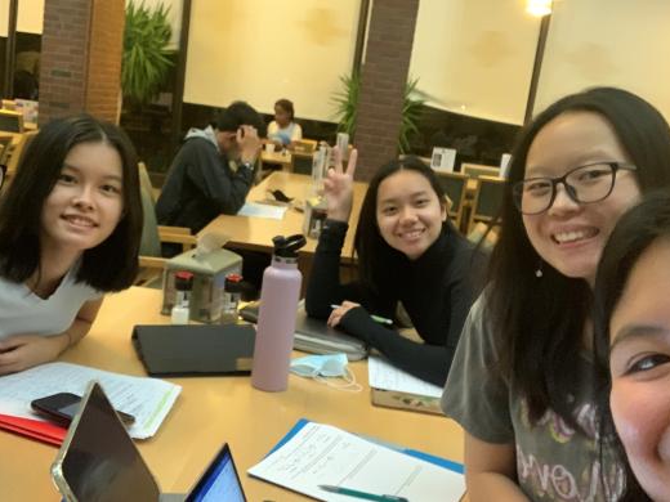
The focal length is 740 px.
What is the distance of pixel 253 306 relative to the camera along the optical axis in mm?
2269

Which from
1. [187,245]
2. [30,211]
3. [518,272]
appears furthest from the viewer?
[187,245]

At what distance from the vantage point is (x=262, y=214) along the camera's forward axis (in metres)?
3.92

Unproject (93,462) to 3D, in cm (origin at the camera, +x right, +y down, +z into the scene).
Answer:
(-30, 26, 92)

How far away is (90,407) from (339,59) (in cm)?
770

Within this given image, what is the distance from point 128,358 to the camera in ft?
5.93

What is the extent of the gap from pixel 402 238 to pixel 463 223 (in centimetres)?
479

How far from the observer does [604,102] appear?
120 cm

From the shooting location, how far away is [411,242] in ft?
7.36

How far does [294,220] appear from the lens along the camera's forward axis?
388 centimetres

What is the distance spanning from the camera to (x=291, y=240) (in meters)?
1.64

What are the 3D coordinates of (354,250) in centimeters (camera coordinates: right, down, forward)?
(7, 0, 248)

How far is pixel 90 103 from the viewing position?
7.04 metres

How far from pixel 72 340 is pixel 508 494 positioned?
111 centimetres

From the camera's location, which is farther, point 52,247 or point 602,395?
point 52,247

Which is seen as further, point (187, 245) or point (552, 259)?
point (187, 245)

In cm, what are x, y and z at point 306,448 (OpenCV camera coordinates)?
(-6, 39, 144)

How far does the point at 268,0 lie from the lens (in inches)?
328

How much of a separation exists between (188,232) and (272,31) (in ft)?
17.7

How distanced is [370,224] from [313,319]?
1.26ft

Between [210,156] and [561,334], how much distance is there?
281cm

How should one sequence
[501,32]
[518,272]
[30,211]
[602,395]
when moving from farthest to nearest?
[501,32] > [30,211] > [518,272] > [602,395]

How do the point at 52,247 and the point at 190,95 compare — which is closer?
the point at 52,247
